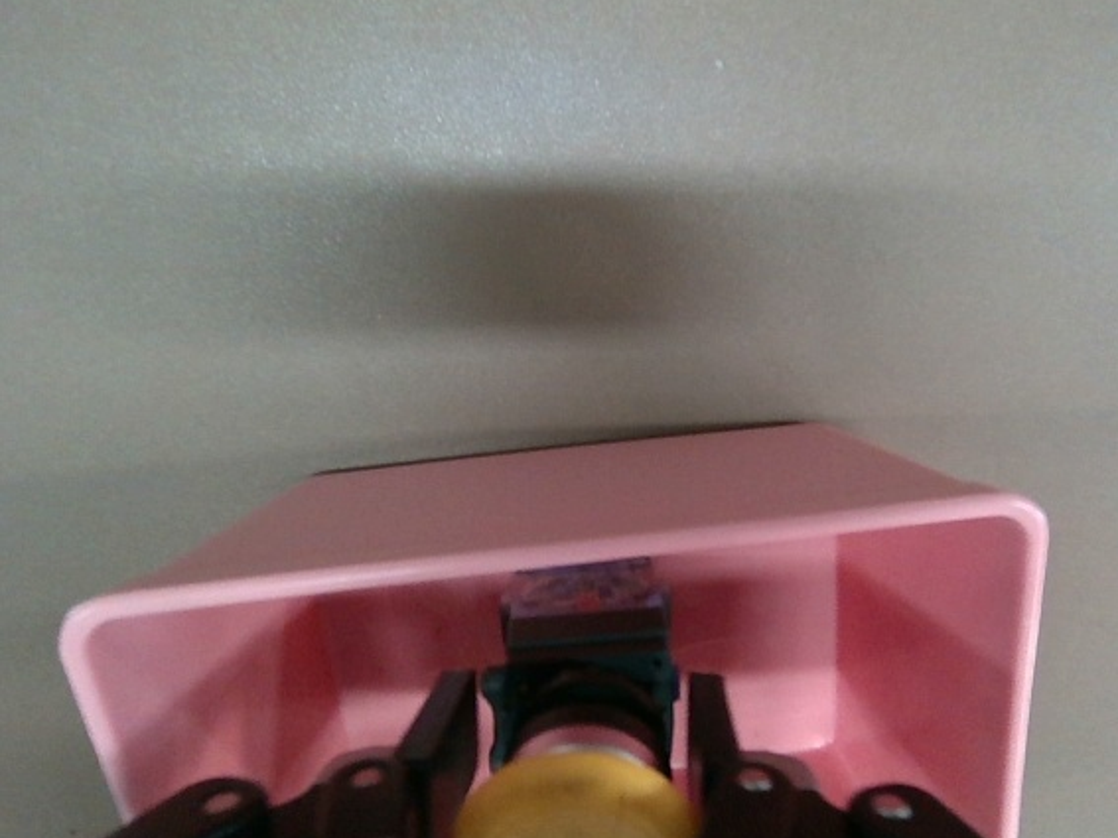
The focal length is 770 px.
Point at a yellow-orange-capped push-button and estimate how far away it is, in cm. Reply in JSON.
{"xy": [584, 831], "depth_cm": 10.5}
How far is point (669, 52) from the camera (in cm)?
15.8
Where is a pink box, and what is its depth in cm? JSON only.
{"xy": [860, 590], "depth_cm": 18.1}
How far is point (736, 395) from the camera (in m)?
0.179
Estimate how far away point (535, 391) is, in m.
0.174
